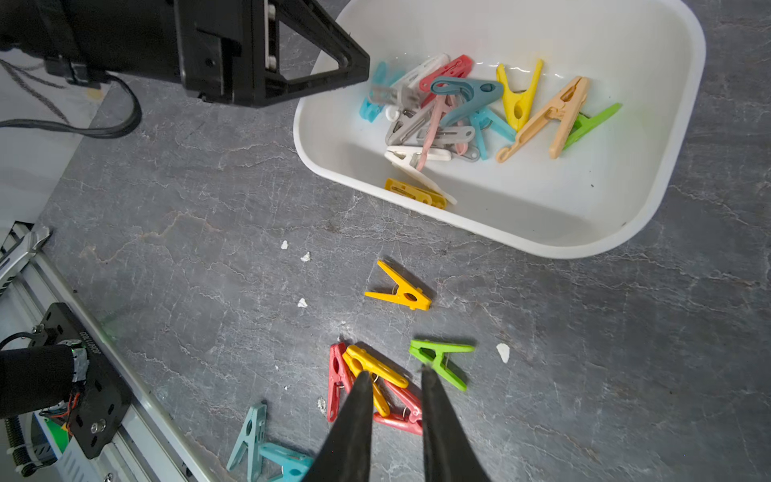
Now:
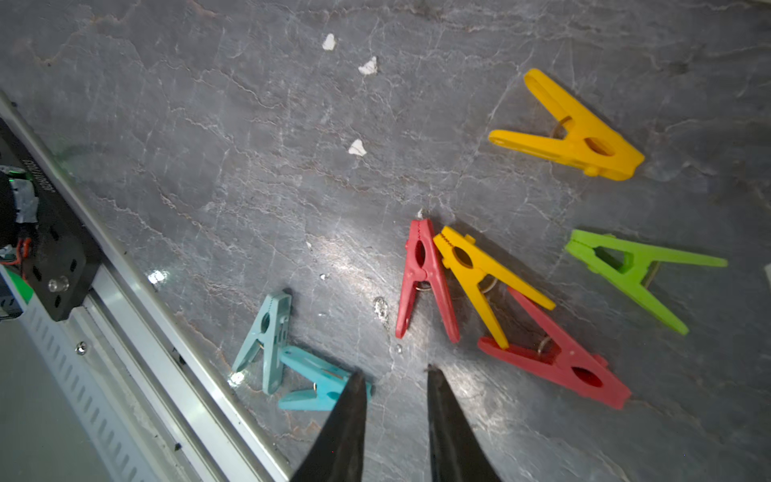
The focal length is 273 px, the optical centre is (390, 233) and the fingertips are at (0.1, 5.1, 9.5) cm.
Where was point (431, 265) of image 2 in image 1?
[342, 371]
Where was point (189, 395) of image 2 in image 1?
out of view
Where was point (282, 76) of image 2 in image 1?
[258, 264]
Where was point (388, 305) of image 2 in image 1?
[325, 400]
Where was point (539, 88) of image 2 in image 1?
[384, 267]
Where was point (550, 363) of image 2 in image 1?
[407, 421]
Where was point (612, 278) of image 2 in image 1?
[428, 364]
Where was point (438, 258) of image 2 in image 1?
[345, 366]
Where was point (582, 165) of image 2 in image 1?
[407, 305]
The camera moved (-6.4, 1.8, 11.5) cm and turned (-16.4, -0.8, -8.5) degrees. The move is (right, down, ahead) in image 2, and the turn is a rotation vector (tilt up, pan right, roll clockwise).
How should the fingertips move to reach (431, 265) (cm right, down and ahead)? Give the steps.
Same point in image 1: (342, 371)
Lens distortion: small
Corrected for the turn = (342, 371) rotated by (16.4, 0.8, 8.5) degrees = (337, 276)
Disparity in x = 337 − 431 = -94 px
Pixels from centre = 337 − 390 = -53 px
Depth = (focal length × move right − pixels from centre × move ahead) ÷ disparity = (273 × (-6.4) − (-53) × 11.5) ÷ (-94) = (-1747.2 − (-609.5)) ÷ (-94) = -1137.7 ÷ (-94) = 12.1 cm
Right of the camera = (x − centre x) × depth ÷ focal length = (431 − 390) × 12.1 ÷ 273 = 1.8 cm
Down from the camera = (y − centre y) × depth ÷ focal length = (265 − 233) × 12.1 ÷ 273 = 1.4 cm
Offset = (right, down, depth) − fingertips = (1.8, 1.4, 12.1) − (0.1, 5.1, 9.5) = (1.7, -3.7, 2.6) cm
Is that point where the fingertips would close? no
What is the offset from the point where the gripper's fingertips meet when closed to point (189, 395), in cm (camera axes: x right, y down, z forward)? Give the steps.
Same point in image 1: out of view, so can't triangulate
Estimated depth ≈ 18.7 cm
Right of the camera ≈ -13.9 cm
Down from the camera ≈ 10.4 cm
Offset = (right, down, depth) − fingertips = (-13.9, 10.4, 18.7) − (0.1, 5.1, 9.5) = (-14.0, 5.3, 9.2) cm
Is that point where the fingertips would close? no
